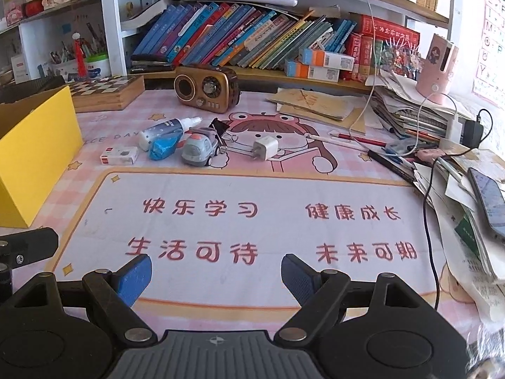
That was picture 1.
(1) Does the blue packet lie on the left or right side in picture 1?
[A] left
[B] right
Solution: A
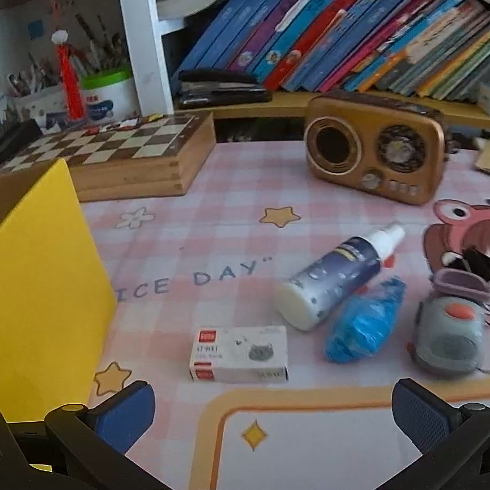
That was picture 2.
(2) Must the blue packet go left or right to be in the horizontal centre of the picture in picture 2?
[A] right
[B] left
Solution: B
